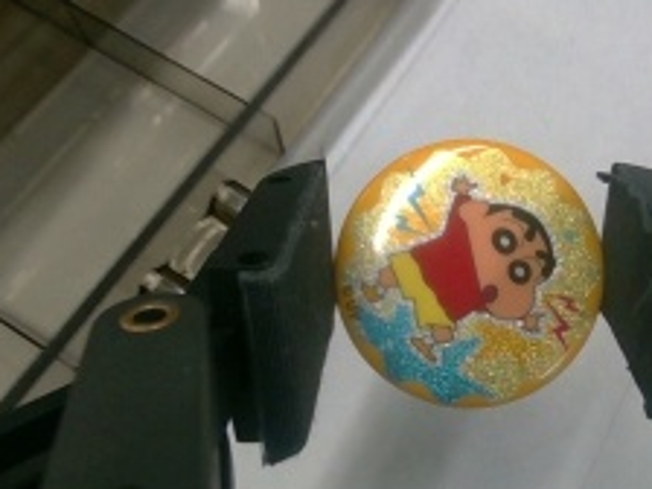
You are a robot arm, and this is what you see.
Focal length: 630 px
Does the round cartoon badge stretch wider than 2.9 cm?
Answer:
Yes
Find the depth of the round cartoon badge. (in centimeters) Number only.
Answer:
9.8
